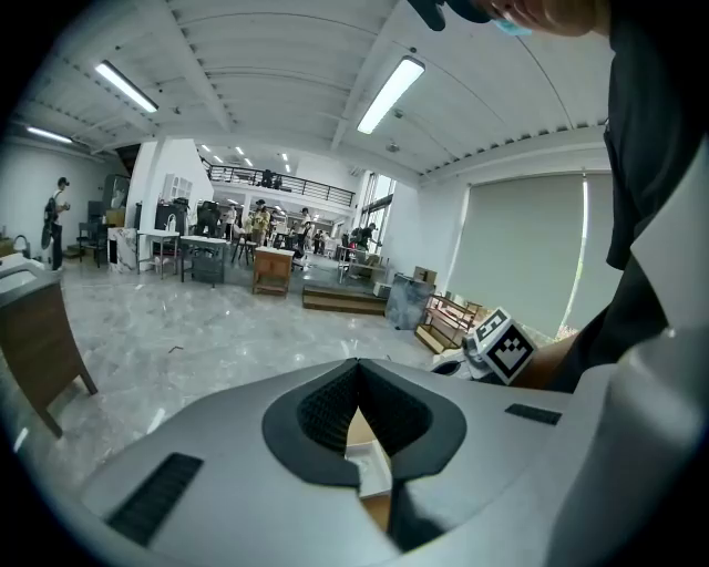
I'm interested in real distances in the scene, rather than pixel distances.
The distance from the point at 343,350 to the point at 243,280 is 2.37 m.
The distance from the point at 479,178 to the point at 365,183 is 3.65 m.
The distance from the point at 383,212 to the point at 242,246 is 3.95 m.
